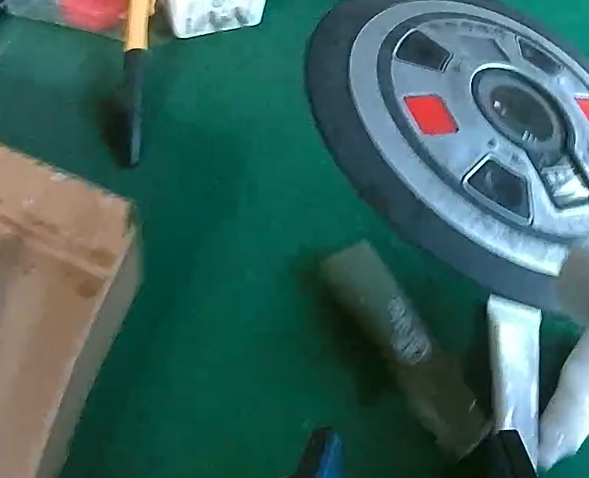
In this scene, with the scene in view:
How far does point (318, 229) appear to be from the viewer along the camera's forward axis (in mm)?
170

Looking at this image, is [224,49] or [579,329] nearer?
[579,329]

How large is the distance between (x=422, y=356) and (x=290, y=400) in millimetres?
43

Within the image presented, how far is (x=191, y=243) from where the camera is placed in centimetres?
15.9

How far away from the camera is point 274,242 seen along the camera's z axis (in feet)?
0.540

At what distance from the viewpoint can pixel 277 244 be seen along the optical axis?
164 millimetres

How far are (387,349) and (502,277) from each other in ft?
0.210

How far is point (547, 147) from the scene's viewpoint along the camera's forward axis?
21.8 centimetres

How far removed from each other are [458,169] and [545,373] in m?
0.093

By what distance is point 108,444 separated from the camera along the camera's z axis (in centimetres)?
12.5

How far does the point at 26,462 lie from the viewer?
11.4cm

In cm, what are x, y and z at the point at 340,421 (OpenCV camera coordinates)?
(1.3, 5.6, 13.9)

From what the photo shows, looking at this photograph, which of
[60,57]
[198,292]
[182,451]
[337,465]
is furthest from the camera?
[60,57]

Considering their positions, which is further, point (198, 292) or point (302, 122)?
point (302, 122)

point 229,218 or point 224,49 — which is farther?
point 224,49

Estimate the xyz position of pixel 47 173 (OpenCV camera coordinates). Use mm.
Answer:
(-68, -20, 118)

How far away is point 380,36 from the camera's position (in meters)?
0.230

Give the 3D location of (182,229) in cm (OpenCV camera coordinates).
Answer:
(-3.8, -0.4, 16.1)

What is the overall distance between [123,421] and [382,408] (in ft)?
0.267

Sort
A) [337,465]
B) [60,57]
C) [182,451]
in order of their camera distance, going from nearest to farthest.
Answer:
[337,465]
[182,451]
[60,57]

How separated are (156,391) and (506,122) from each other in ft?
0.646

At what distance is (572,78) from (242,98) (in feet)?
0.683

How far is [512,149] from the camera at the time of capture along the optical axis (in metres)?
0.210
